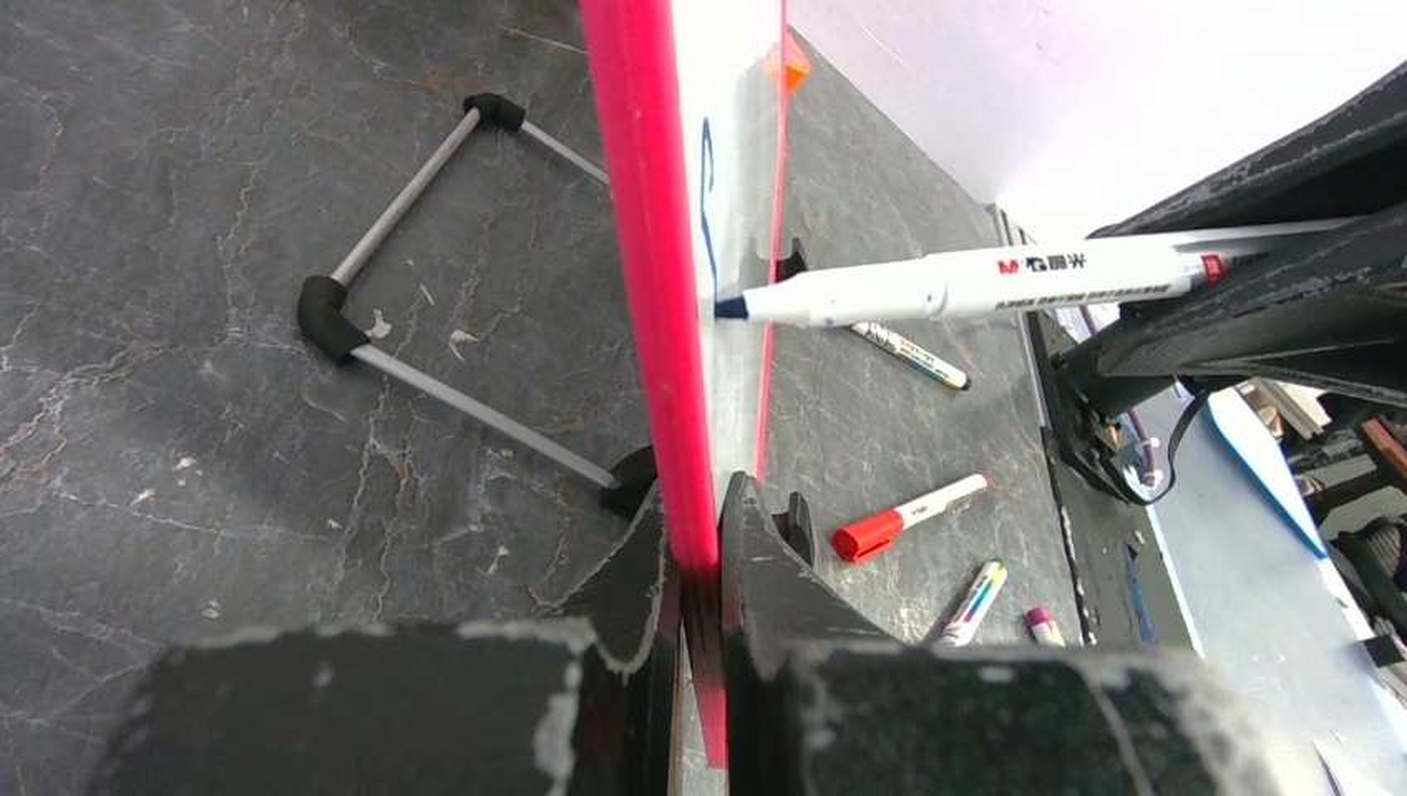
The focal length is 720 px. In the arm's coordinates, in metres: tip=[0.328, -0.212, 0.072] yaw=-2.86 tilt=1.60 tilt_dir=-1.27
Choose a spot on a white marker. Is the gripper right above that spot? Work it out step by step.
White marker: at (974, 282)
Where the gripper would land: (705, 489)
Error right in the picture ~ 0.004 m
Error up in the picture ~ -0.001 m
Picture right, in the arm's axes = (cos(yaw), sin(yaw)) = (cos(-2.86), sin(-2.86)) = (-0.961, -0.278)
Picture up, in the arm's axes = (-sin(yaw), cos(yaw)) = (0.278, -0.961)
Move = error right * picture right + error up * picture up = 0.004 * (-0.961, -0.278) + (-0.001) * (0.278, -0.961) = (-0.004, 0.000) m
New position = tip + move = (0.328, -0.212) + (-0.004, 0.000) = (0.324, -0.212) m
Distance to move = sqrt((-0.004)**2 + 0.000**2) = 0.004 m
Lined up (within 0.02 m)? 0.004 < 0.02, so yes
